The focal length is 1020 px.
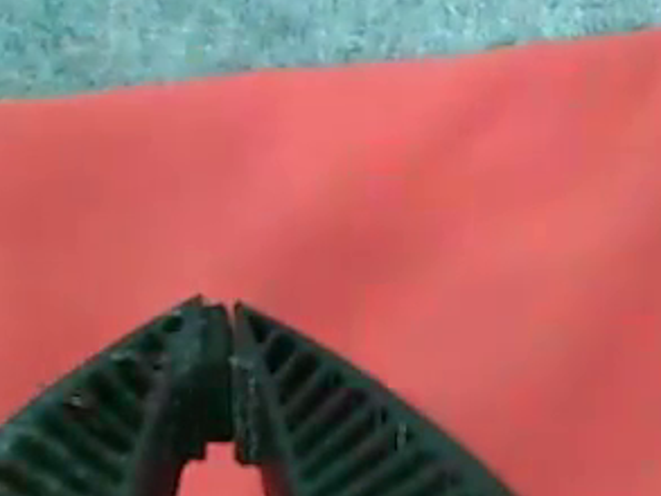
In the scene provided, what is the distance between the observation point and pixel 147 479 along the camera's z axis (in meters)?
0.104

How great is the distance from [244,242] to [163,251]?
1.2cm

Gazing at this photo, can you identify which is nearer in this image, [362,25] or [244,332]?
[244,332]

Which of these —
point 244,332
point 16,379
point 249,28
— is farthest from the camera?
point 249,28

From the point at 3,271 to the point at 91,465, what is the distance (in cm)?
5.3

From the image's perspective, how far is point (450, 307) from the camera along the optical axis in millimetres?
159

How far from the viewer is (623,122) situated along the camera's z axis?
0.546 feet

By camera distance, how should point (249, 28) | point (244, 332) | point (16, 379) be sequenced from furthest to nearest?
point (249, 28)
point (16, 379)
point (244, 332)

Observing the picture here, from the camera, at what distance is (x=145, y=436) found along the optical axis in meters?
0.107

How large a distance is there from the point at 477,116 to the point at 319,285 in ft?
0.122

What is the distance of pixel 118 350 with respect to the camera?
11.8 cm

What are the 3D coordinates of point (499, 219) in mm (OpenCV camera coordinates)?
(27, -4, 162)

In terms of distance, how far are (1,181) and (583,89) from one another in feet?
0.303

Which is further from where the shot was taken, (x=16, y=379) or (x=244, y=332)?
(x=16, y=379)

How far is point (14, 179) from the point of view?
14.9cm

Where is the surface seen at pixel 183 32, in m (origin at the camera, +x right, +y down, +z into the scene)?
(-0.024, -0.036, 0.167)

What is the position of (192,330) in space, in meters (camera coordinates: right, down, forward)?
(-0.017, 0.010, 0.124)

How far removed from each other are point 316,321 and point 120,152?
0.128ft

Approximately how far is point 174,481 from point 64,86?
0.076 meters

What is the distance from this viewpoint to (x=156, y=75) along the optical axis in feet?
0.545

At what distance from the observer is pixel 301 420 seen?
113 millimetres

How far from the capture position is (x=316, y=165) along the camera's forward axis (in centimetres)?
15.6
